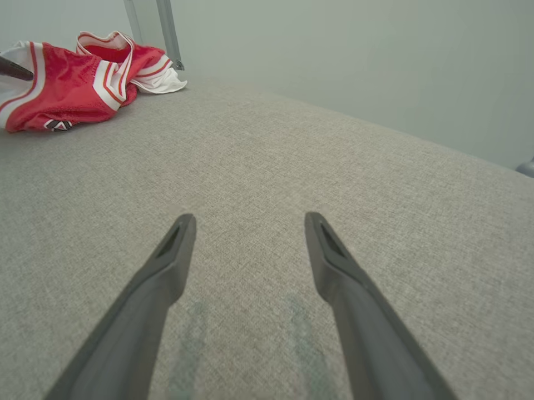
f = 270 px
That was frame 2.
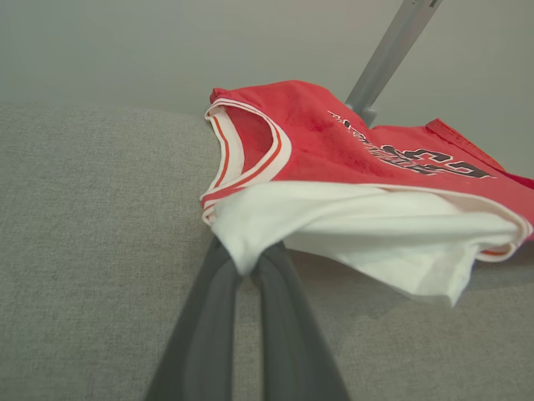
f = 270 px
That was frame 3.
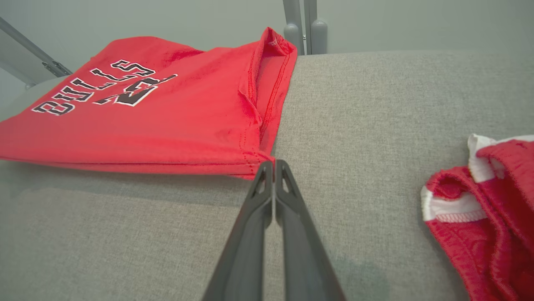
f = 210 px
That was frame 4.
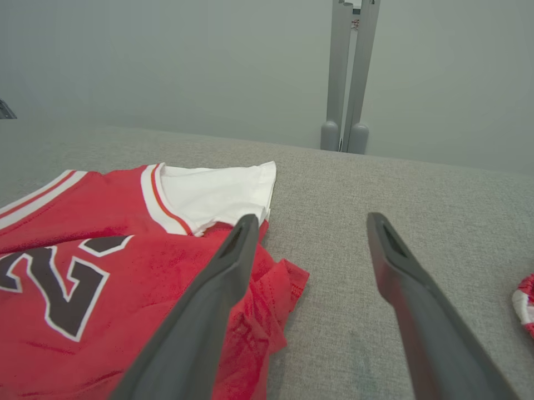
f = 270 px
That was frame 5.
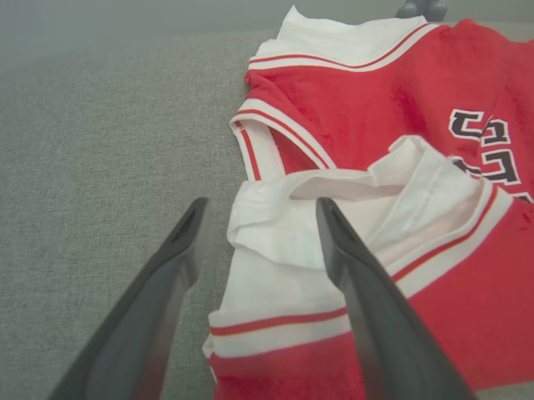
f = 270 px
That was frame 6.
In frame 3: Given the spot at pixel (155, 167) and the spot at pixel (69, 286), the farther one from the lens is the spot at pixel (155, 167).
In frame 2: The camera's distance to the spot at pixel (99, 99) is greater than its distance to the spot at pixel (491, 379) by 6.5 inches.
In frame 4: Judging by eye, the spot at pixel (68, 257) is 7.6 inches from the camera.
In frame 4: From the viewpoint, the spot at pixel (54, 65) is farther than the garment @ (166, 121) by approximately 23.3 inches.
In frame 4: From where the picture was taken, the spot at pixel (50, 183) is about 9.8 inches away.
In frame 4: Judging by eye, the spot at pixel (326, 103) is 8.7 inches from the camera.
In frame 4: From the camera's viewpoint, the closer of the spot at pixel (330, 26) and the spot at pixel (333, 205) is the spot at pixel (333, 205).
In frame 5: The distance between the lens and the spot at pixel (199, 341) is 2.6 inches.
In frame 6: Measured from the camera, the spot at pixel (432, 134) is 6.6 inches away.
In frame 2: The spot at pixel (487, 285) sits 6.0 inches from the camera.
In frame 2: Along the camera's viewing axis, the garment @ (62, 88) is 11.2 inches out.
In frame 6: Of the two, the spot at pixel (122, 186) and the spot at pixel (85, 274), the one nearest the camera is the spot at pixel (85, 274).
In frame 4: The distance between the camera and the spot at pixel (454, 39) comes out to 18.3 inches.
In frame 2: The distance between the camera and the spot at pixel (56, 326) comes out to 5.2 inches.
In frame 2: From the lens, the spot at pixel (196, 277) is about 6.0 inches away.
